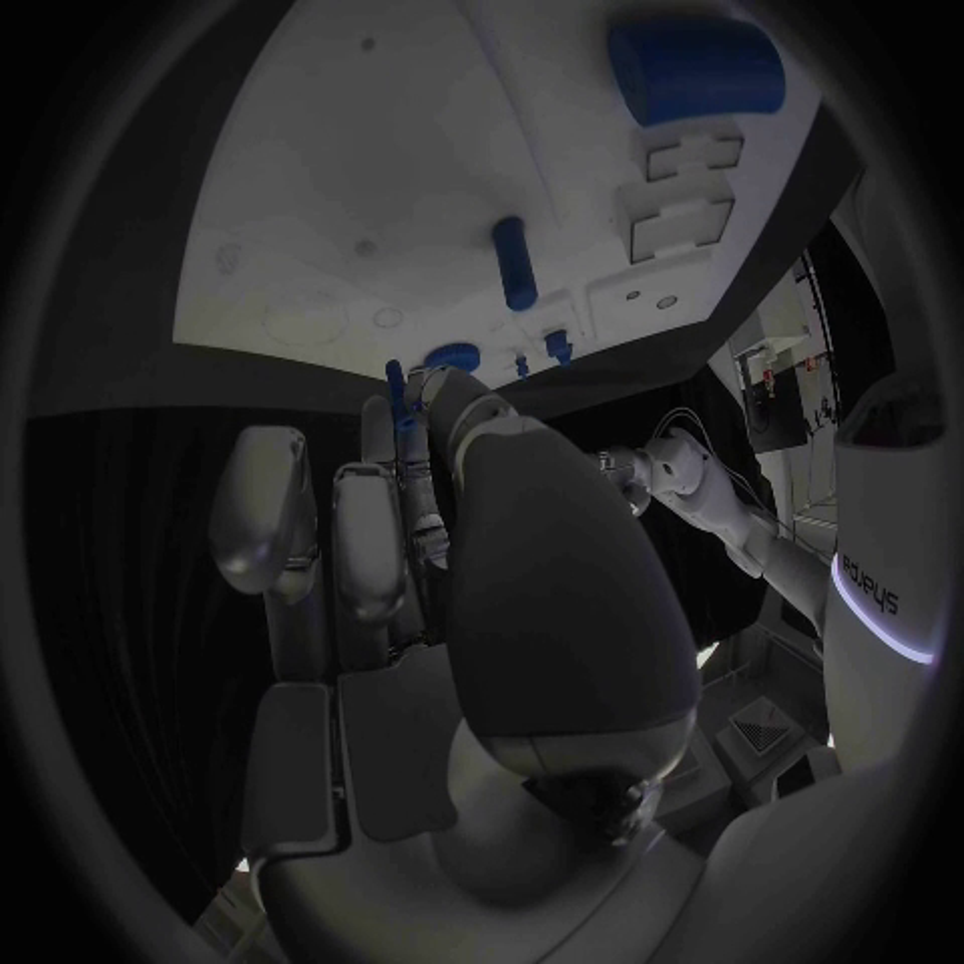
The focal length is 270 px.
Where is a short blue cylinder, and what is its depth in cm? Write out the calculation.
Position in the image: (521, 290)
Edges: (505, 220), (524, 310)
Size in pixels = √((524 − 505)² + (310 − 220)²) = 92 px
Physical size ≈ 4.1 cm
Depth = focal length × physical size / size in pixels = 270 × 4.1 / 92 = 12.0 cm
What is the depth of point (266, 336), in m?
0.151
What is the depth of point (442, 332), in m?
0.226
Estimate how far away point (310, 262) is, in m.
0.101
